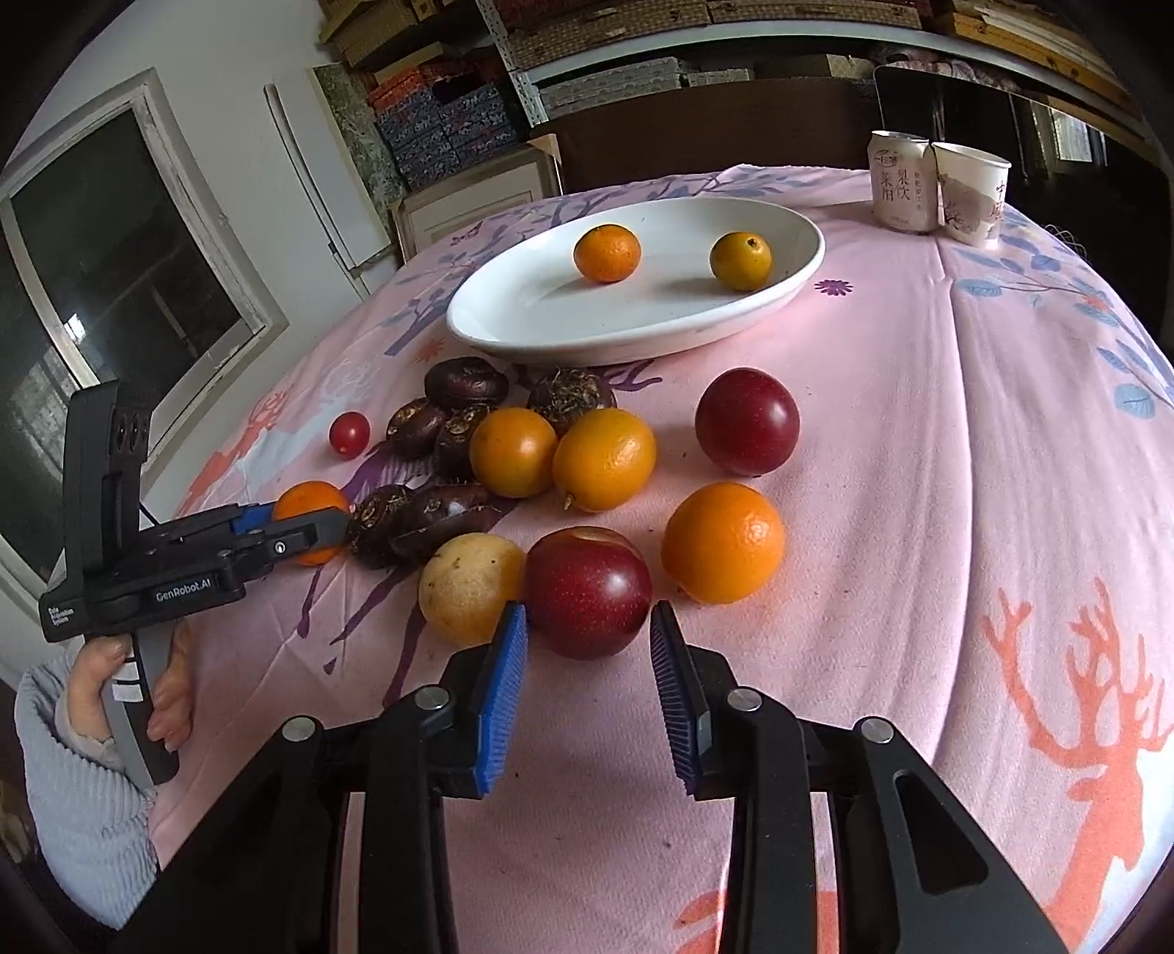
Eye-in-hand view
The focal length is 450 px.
Question: How broad is the orange-yellow fruit seen at 723,544?
Answer: About 3.5 centimetres.

Question: Tell me how far into the scene the orange-yellow fruit seen at 723,544 sits, measured from the camera.
Answer: About 11.9 centimetres.

